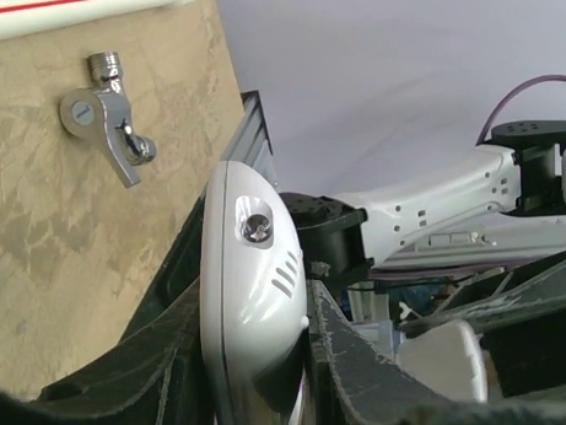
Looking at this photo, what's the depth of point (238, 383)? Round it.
9 cm
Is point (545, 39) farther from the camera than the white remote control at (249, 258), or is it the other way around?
Point (545, 39)
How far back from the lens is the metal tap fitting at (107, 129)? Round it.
32 cm
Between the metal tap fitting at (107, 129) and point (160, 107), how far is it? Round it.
14 cm
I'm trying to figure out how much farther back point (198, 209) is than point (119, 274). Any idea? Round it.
14 cm
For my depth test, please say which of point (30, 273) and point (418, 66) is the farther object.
Point (418, 66)
